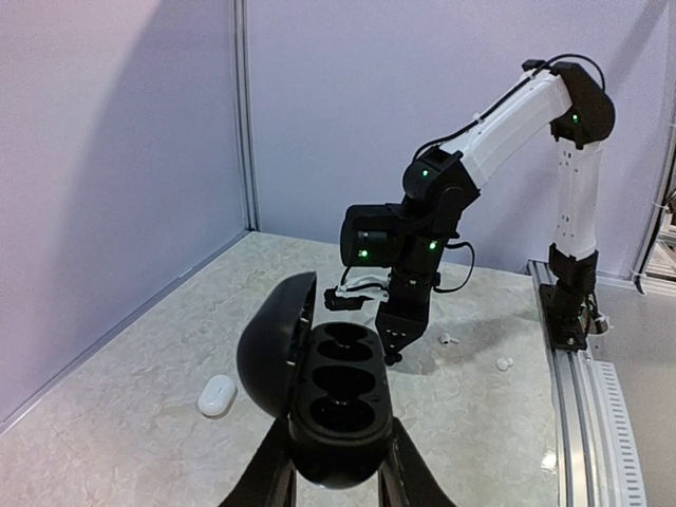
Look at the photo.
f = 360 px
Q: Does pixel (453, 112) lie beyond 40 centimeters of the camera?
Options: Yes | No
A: Yes
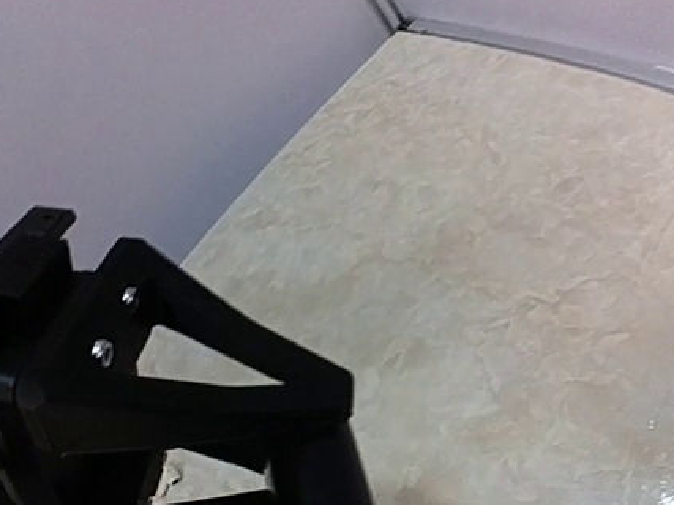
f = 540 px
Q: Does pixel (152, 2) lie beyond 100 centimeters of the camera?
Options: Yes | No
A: No
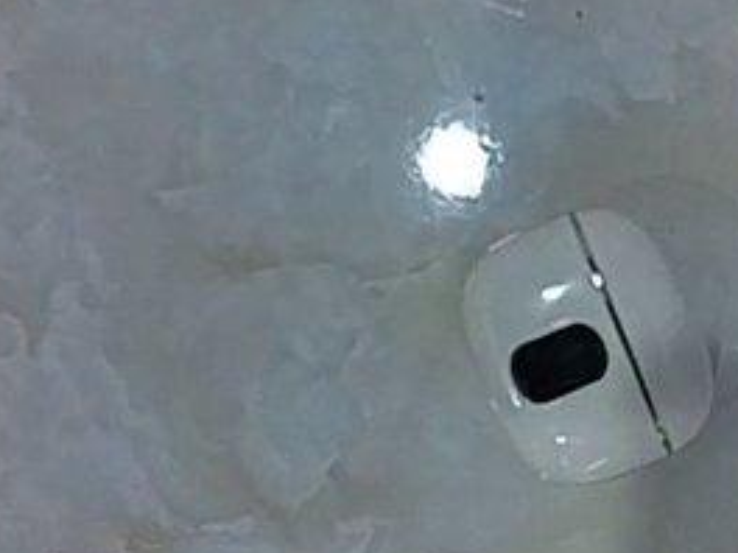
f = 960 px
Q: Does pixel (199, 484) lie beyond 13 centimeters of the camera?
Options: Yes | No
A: Yes
